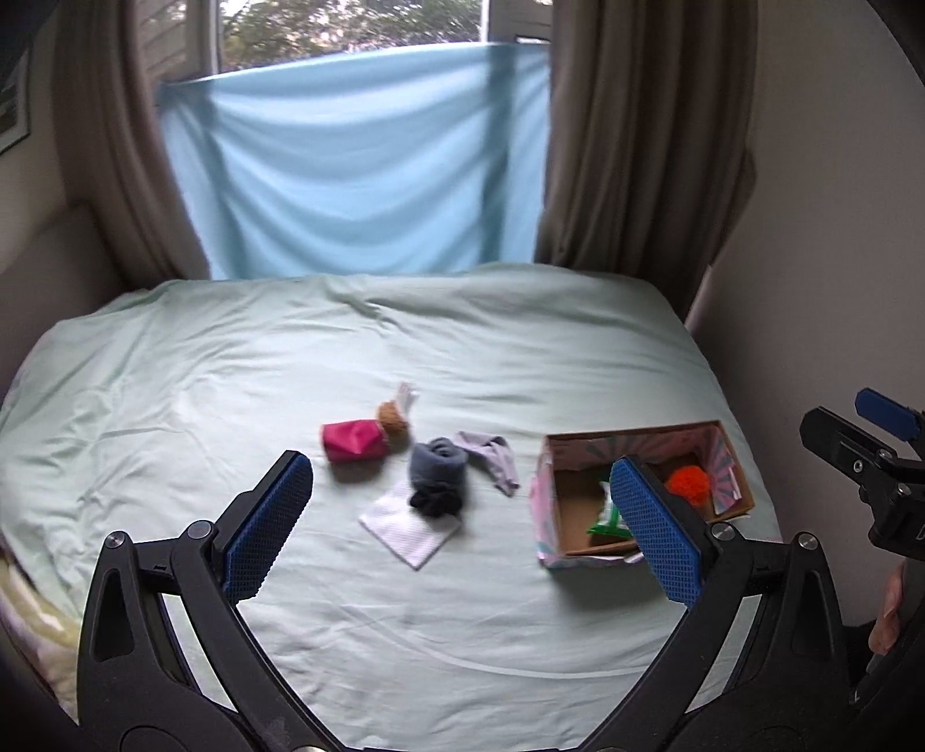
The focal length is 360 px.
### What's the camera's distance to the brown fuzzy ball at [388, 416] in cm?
55.6 cm.

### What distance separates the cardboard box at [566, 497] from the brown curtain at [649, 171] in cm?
~80.6 cm

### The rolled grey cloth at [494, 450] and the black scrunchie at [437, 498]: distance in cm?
roughly 13.4 cm

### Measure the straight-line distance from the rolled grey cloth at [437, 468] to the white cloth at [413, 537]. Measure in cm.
Around 11.1 cm, point to point.

